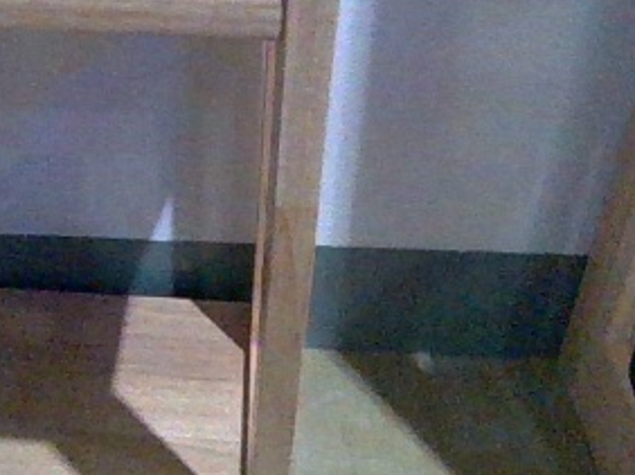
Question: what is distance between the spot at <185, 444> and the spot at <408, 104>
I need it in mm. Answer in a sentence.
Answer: I'd say 289 millimetres.

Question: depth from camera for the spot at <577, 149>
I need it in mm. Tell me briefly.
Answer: Somewhere near 702 millimetres.

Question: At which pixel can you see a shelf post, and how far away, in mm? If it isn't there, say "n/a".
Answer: <289, 169>, 336 millimetres

